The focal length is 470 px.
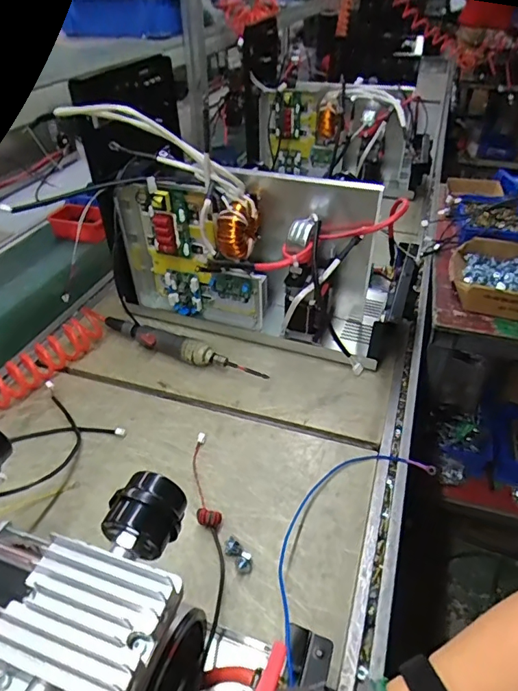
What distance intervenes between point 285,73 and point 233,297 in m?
1.686

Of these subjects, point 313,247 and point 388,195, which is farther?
point 388,195

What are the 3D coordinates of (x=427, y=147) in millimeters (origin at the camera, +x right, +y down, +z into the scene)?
(494, -578, 1380)

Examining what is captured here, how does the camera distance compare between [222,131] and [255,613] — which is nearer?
[255,613]

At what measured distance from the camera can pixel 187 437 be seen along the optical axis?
0.685 metres

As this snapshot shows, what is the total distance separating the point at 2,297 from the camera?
0.974 meters

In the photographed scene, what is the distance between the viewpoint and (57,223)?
111.5 centimetres

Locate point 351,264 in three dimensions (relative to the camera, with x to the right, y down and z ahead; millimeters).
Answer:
(184, -161, 935)

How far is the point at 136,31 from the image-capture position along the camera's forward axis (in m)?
1.052

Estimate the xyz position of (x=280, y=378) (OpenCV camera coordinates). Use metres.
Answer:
(0.035, 0.053, 0.774)

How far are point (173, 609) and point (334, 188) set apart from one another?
2.080ft

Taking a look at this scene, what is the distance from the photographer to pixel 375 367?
772 mm

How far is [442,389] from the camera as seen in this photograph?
1.217m

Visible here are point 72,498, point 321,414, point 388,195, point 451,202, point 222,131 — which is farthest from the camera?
point 222,131

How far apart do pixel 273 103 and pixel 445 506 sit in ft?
3.609

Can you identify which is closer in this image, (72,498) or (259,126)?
(72,498)

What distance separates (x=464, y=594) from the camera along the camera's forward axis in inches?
46.35

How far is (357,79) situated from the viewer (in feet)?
4.093

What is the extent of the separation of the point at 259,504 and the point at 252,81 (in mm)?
1081

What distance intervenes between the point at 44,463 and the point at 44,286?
0.450 metres

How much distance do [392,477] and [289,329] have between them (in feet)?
0.996

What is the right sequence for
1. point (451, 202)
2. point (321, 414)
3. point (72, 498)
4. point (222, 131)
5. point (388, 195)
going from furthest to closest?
point (222, 131) → point (388, 195) → point (451, 202) → point (321, 414) → point (72, 498)

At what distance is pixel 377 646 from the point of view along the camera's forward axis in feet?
1.572
